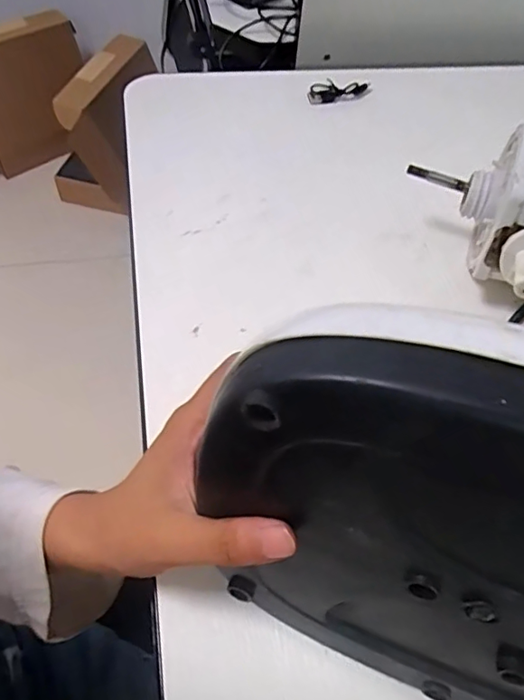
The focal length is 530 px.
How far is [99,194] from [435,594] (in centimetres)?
141.9

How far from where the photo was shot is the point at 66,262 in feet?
4.24

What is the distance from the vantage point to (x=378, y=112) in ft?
1.78

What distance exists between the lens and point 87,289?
1.30 metres

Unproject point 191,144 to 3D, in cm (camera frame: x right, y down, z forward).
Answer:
(-6.4, -18.7, 48.5)

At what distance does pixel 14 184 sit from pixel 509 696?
1554mm

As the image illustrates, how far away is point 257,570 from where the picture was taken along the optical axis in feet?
0.78

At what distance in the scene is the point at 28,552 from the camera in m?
0.26

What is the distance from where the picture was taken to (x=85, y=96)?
1.26 meters

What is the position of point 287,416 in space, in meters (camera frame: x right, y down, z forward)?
(0.007, 0.019, 0.154)

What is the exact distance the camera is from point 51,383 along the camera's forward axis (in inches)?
50.01

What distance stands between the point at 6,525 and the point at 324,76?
52.0 cm

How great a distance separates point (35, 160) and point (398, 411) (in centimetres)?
152.7

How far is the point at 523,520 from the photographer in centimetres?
14.9

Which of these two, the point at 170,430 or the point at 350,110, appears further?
the point at 350,110

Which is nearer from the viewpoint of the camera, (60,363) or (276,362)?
(276,362)

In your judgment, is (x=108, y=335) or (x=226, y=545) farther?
(x=108, y=335)

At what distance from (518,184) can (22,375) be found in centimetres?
119.4

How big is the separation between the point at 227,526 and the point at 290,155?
381mm

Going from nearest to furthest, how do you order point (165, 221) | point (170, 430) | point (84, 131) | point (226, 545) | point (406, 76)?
point (226, 545)
point (170, 430)
point (165, 221)
point (406, 76)
point (84, 131)

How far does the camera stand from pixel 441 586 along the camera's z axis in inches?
7.25

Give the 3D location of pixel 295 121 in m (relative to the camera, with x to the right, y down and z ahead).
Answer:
(0.033, -0.223, 0.519)

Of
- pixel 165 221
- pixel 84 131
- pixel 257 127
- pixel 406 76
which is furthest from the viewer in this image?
pixel 84 131
